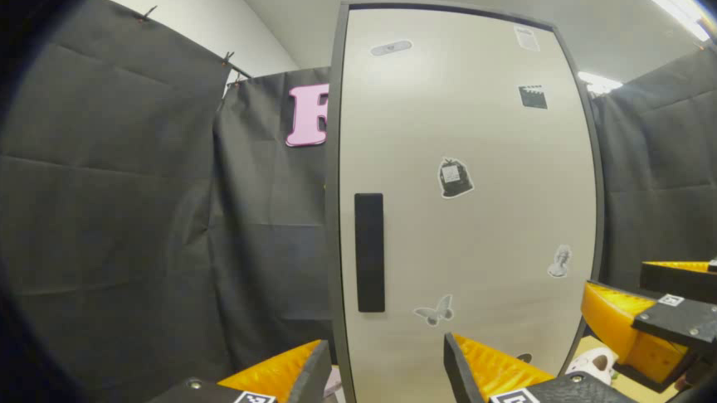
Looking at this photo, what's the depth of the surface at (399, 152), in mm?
Roughly 301 mm
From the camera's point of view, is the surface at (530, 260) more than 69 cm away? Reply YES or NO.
NO
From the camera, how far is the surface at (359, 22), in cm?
Roughly 31.7 cm
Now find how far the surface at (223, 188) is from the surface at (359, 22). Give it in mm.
Roughly 876 mm
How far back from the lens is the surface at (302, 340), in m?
Roughly 0.868 m
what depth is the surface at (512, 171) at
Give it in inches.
Roughly 11.3 in
